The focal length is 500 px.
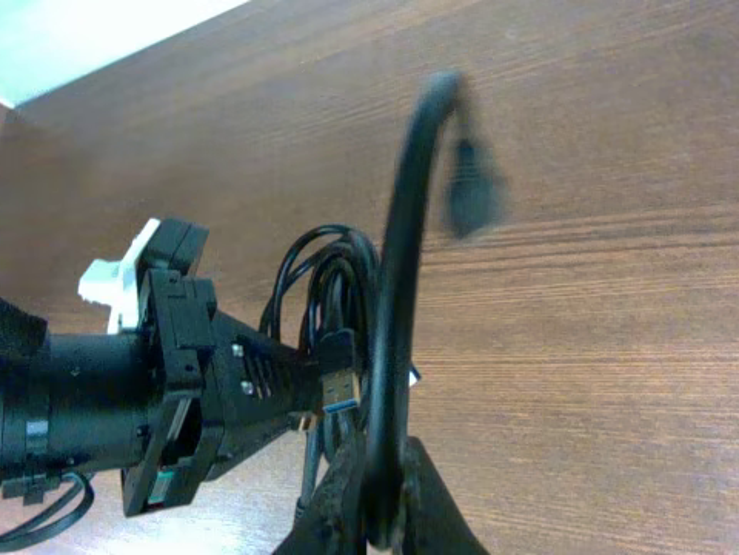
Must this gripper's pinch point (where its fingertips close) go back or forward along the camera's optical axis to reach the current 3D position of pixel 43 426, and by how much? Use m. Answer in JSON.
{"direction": "forward", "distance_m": 0.085}

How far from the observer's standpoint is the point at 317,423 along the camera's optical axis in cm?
25.8

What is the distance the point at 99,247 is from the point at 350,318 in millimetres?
499

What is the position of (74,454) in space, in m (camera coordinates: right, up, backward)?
(-0.108, -0.065, -0.187)

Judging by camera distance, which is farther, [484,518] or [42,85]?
[42,85]

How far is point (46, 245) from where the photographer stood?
70.4cm

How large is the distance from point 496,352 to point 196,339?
22.2 centimetres

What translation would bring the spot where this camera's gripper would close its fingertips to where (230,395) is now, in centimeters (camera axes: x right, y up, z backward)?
(-6.2, -1.5, -11.8)

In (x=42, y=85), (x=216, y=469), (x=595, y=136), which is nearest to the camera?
(x=216, y=469)

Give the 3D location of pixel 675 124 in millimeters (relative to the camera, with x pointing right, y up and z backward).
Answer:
(217, 109, -343)

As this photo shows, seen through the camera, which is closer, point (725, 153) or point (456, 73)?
point (725, 153)

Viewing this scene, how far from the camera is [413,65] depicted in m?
0.483

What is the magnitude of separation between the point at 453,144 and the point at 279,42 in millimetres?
300

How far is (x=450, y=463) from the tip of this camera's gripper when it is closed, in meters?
0.271

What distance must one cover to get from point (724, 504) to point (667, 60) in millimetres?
304

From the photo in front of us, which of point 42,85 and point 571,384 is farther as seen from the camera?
point 42,85

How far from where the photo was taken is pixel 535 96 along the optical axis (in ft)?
1.333

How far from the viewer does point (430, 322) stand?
38.6 centimetres

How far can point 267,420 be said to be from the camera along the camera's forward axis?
0.224 m

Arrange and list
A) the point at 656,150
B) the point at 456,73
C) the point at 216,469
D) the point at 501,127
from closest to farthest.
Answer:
the point at 216,469 → the point at 656,150 → the point at 501,127 → the point at 456,73

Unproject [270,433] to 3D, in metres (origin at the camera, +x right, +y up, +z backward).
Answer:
(-0.046, -0.074, -0.237)

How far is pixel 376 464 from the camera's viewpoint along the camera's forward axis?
0.271ft

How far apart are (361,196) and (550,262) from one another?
0.607ft

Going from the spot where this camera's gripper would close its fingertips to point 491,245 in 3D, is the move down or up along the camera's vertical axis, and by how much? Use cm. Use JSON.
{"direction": "up", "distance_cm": 5.9}

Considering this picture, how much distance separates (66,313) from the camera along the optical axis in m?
0.625

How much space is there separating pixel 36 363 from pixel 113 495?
1.228 feet

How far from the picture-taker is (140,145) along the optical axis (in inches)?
26.50
